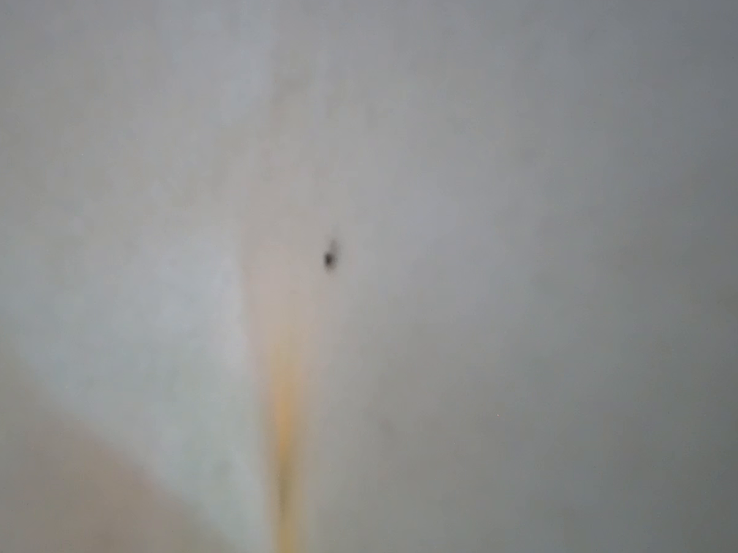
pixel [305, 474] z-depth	7 cm
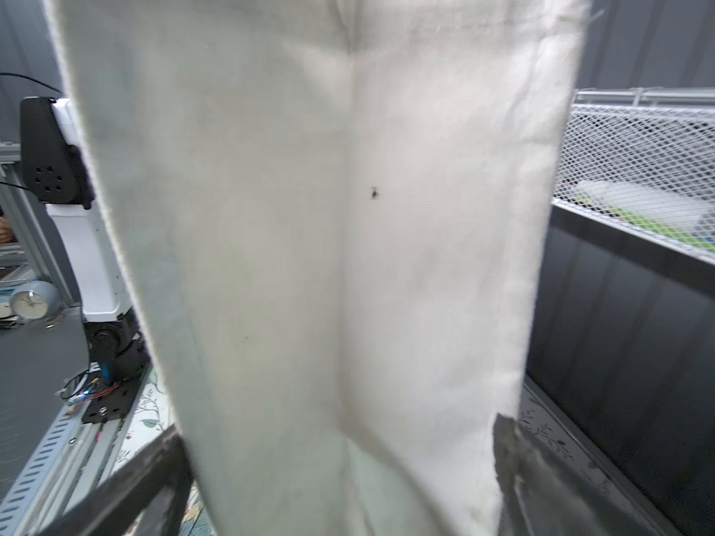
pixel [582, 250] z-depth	49 cm
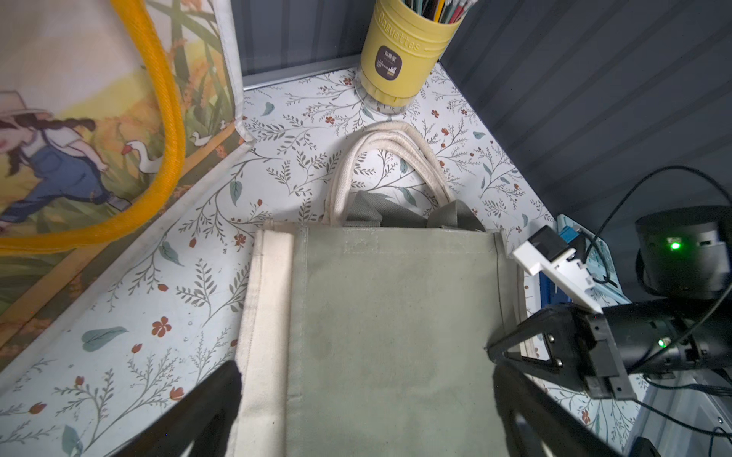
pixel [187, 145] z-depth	26 cm
